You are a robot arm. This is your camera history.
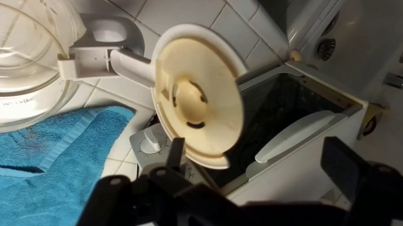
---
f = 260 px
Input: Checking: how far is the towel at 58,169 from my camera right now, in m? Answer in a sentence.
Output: The range from the camera to the towel at 58,169 is 0.399m.
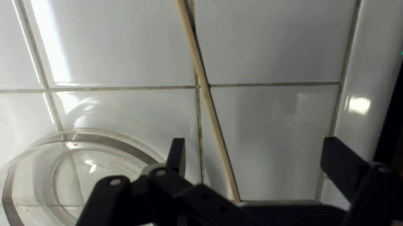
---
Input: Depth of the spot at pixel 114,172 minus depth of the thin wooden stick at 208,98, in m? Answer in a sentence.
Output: The depth gap between the thin wooden stick at 208,98 and the farther spot at pixel 114,172 is 0.032m.
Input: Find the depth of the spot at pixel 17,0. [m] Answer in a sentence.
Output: Seen from the camera, the spot at pixel 17,0 lies at a depth of 0.168m.
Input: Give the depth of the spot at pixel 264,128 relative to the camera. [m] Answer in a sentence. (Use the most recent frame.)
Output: From where the picture was taken, the spot at pixel 264,128 is about 0.196m away.
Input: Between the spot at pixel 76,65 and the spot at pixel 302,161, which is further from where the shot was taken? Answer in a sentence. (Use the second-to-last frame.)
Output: Of the spot at pixel 302,161 and the spot at pixel 76,65, the camera is farther from the spot at pixel 302,161.
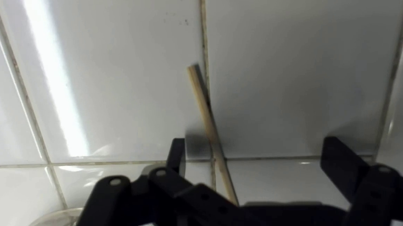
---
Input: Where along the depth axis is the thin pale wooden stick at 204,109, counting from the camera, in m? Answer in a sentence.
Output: From the lens, the thin pale wooden stick at 204,109 is about 0.152m away.
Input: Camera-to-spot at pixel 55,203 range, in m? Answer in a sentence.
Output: The depth of the spot at pixel 55,203 is 0.188m.
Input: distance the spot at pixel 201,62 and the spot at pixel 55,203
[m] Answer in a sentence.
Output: A straight line from the spot at pixel 201,62 to the spot at pixel 55,203 would be 0.149m long.
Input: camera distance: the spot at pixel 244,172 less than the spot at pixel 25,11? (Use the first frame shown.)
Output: no
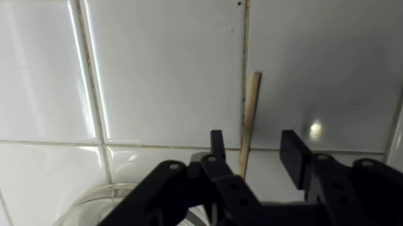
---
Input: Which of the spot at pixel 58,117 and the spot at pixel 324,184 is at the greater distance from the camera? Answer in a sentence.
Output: Given the spot at pixel 58,117 and the spot at pixel 324,184, the farther one from the lens is the spot at pixel 58,117.
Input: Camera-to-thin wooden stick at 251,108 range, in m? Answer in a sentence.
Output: The range from the camera to the thin wooden stick at 251,108 is 0.181m.
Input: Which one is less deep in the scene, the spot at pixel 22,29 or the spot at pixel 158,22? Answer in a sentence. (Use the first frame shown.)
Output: Looking at the spot at pixel 22,29 and the spot at pixel 158,22, what sits nearer the lens is the spot at pixel 22,29.
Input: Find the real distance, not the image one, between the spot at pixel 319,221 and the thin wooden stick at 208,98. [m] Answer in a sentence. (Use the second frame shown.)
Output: A straight line from the spot at pixel 319,221 to the thin wooden stick at 208,98 would be 0.117m long.
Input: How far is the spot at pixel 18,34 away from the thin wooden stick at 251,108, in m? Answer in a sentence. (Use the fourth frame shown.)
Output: The direct distance between the spot at pixel 18,34 and the thin wooden stick at 251,108 works out to 0.174m.
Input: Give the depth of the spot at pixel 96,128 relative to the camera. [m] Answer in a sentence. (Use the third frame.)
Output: From where the picture was taken, the spot at pixel 96,128 is about 0.163m away.
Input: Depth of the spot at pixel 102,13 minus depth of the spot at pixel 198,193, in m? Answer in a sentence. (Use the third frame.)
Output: Measured from the camera, the spot at pixel 102,13 sits behind the spot at pixel 198,193 by 0.044m.
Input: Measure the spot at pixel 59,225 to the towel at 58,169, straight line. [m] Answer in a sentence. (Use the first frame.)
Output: A straight line from the spot at pixel 59,225 to the towel at 58,169 would be 0.123m long.
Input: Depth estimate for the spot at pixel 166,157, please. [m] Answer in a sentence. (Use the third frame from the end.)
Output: The range from the camera to the spot at pixel 166,157 is 0.211m.
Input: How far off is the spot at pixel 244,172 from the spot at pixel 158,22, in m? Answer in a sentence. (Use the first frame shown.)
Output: The actual distance between the spot at pixel 158,22 and the spot at pixel 244,172 is close to 0.244m.
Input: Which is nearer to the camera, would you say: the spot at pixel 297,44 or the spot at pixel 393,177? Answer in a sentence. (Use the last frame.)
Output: Of the spot at pixel 297,44 and the spot at pixel 393,177, the camera is closer to the spot at pixel 393,177.
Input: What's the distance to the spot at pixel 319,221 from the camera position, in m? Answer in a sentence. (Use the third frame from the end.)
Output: Measured from the camera, the spot at pixel 319,221 is 0.087m away.
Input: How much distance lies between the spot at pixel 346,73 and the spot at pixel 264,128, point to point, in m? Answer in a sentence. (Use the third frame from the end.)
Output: The direct distance between the spot at pixel 346,73 and the spot at pixel 264,128 works out to 0.069m.
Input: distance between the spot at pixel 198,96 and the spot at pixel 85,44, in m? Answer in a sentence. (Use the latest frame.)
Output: The distance separating the spot at pixel 198,96 and the spot at pixel 85,44 is roughly 0.087m.
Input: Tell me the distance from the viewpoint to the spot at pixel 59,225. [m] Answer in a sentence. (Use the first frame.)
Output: Measured from the camera, the spot at pixel 59,225 is 0.450m away.
